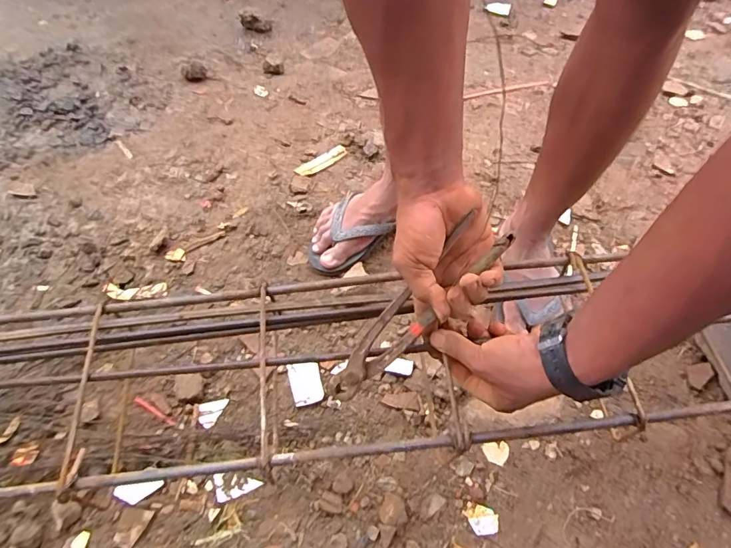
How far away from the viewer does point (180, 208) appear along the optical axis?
2.825 feet

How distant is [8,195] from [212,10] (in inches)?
27.80

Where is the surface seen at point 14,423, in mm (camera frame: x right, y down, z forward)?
(-475, 203, 631)

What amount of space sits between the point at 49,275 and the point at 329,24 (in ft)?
2.897

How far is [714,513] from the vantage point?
547mm

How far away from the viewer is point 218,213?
2.788ft

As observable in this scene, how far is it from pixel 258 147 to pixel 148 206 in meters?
0.241

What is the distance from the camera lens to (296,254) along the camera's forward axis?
0.793m

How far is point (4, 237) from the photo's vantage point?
0.824 meters

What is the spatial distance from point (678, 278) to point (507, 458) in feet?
1.256

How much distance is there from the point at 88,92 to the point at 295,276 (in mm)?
701

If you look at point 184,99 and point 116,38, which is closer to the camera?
point 184,99

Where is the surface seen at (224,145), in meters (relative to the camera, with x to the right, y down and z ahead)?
(-0.290, -0.264, 0.953)

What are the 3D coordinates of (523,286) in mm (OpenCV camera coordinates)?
(176, 14, 519)

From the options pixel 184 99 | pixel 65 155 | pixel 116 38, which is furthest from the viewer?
pixel 116 38

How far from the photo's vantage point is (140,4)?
1.227m

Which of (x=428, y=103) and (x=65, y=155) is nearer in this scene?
(x=428, y=103)

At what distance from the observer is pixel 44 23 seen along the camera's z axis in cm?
118.7

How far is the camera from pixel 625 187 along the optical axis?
0.867 meters

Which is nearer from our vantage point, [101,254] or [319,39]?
[101,254]

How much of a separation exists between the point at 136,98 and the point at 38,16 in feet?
1.546

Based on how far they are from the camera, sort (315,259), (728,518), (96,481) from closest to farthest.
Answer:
(96,481) < (728,518) < (315,259)

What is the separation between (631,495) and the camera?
0.561 m
